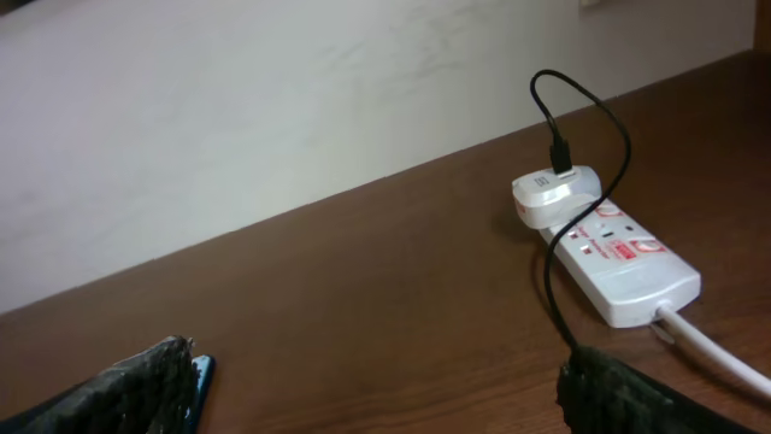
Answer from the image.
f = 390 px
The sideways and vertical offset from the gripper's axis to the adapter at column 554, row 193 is 14.6 cm right and 5.0 cm down.
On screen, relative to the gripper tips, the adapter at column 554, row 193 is higher.
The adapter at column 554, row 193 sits 33.5 cm from the camera.
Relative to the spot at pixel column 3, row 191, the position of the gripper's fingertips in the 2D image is lower.
